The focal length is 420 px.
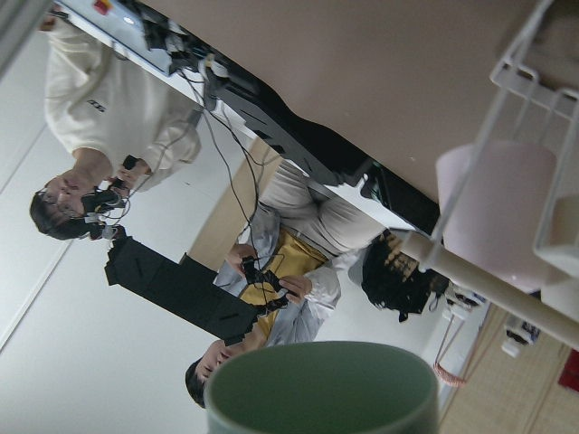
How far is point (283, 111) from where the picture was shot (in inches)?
24.53

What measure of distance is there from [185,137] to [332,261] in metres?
0.728

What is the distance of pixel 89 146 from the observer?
4.407 feet

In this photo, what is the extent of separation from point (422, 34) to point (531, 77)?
0.291ft

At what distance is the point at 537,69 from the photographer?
302mm

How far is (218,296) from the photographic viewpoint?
1.164m

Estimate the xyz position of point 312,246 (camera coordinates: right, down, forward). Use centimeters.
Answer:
(8.9, 10.6, 165.9)

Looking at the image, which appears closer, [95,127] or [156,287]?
[156,287]

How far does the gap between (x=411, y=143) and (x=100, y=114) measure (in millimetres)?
1137

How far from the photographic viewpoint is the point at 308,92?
21.18 inches

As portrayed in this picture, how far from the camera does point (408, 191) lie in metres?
0.652

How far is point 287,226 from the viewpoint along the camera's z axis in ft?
5.444

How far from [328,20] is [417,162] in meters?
0.235

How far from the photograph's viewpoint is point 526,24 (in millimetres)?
275

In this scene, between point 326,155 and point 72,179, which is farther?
point 72,179

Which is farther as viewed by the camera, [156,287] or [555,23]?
[156,287]

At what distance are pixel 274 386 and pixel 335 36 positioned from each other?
34.1 centimetres

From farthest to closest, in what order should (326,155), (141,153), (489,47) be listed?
(141,153), (326,155), (489,47)

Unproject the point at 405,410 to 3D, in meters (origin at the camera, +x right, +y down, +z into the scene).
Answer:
(0.043, 0.071, 0.157)

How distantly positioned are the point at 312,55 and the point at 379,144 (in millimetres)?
162

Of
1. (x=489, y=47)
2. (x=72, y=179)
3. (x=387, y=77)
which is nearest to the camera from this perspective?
(x=489, y=47)

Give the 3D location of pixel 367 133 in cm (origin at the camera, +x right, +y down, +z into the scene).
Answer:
(10.2, -11.3, 55.2)

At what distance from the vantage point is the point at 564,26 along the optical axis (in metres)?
0.260
